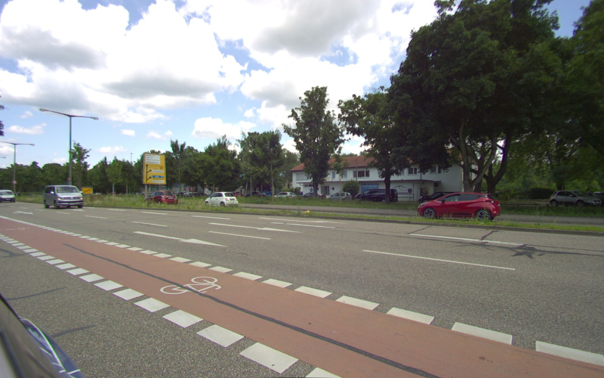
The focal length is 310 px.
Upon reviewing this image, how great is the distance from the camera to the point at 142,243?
8.87 meters

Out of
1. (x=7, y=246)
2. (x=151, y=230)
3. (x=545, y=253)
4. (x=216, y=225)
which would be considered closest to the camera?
(x=545, y=253)

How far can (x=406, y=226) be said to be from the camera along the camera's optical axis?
12.2 m

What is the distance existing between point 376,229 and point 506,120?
47.6ft

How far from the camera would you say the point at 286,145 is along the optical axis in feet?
133

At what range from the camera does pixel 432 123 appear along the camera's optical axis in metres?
19.5

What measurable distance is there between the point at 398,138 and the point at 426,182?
15.4m

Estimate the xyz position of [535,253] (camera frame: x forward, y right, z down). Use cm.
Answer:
(675, 514, 136)

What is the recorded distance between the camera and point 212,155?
4179cm

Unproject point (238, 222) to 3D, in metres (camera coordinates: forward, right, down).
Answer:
(14.09, -2.63, 1.51)

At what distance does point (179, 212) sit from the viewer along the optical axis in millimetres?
21456

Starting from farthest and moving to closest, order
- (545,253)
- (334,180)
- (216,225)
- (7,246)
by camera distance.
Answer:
(334,180) > (216,225) > (7,246) > (545,253)

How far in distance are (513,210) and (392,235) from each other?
8.59 metres

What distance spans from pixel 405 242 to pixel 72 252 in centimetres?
840

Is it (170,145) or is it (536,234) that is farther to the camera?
(170,145)

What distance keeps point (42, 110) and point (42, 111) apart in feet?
0.58

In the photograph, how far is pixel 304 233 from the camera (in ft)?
33.9

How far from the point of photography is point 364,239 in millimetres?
8868

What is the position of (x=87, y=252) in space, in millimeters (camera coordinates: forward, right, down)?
(7693, -5143, 1529)

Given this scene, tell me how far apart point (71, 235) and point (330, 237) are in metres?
8.64

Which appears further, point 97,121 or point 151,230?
point 97,121

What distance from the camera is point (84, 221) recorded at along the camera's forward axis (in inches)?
607

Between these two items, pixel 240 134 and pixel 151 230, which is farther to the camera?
pixel 240 134
